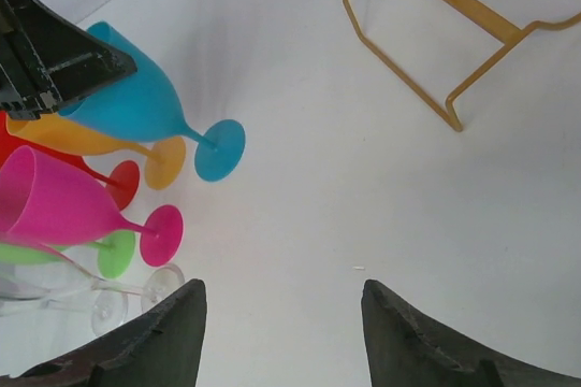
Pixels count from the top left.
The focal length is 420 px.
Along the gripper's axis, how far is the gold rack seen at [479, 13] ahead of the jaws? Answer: The along-axis distance from the fingertips to the gold rack seen at [479, 13] works out to 22.2 cm.
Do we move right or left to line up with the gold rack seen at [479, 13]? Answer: To bring the tool in line with the gold rack seen at [479, 13], nudge it right.
